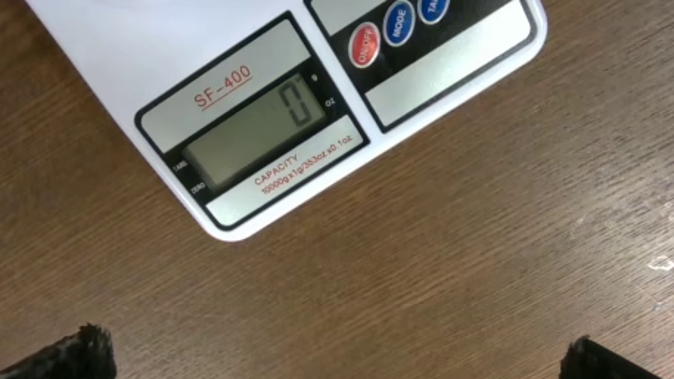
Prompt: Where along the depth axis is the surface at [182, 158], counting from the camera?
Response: About 17.9 cm.

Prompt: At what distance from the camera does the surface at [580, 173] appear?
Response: About 20.5 cm.

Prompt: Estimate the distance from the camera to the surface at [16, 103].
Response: About 19.2 cm.

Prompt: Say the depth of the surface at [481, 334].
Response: About 22.2 cm.

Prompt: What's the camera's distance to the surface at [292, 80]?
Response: About 17.3 cm.

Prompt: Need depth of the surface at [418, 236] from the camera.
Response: About 21.0 cm.

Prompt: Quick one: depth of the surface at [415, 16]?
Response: About 17.0 cm.

